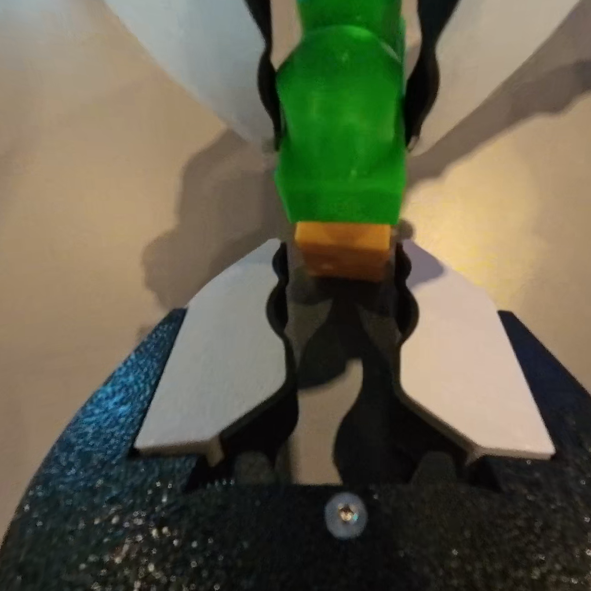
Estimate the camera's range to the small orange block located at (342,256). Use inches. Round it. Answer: 5 in.
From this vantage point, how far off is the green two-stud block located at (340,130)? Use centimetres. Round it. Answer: Estimated at 7 cm.
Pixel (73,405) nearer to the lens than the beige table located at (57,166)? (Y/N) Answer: Y
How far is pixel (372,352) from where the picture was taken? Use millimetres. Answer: That's 142 mm.
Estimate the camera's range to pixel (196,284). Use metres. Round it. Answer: The depth is 0.16 m.
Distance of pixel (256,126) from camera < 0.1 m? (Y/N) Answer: Y
